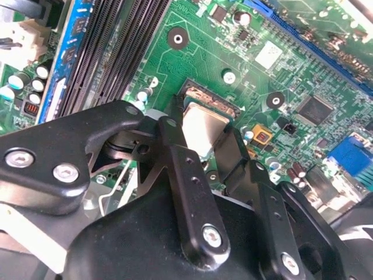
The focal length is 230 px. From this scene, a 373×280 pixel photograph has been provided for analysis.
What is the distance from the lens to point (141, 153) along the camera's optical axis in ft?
0.360

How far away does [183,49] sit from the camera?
0.439 feet

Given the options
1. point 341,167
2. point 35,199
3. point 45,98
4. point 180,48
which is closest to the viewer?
point 35,199

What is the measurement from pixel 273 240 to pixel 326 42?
87 mm

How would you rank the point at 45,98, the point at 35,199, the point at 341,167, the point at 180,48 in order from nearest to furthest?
the point at 35,199 < the point at 45,98 < the point at 180,48 < the point at 341,167

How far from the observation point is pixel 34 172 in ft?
0.203

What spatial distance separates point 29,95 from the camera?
13.3 centimetres

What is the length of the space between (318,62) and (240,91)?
0.162ft

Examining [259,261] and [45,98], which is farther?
[45,98]

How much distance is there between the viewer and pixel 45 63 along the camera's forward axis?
0.126 m

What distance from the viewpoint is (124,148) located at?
4.23 inches

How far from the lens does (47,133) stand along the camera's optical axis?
76mm

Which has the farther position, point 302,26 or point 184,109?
point 184,109

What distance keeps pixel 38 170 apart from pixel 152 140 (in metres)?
0.052

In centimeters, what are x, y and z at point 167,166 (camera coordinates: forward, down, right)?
(9.0, 1.1, -0.7)

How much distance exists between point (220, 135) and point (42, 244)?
0.118 meters

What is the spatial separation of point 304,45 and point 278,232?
0.338 ft

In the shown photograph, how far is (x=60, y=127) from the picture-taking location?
0.081 meters

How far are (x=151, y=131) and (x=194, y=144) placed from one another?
0.054 metres

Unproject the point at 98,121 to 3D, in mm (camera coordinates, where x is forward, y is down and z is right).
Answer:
(93, -7, -35)

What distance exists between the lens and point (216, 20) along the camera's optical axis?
0.126 meters

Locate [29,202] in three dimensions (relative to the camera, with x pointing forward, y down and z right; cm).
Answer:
(6.2, 1.7, -4.2)
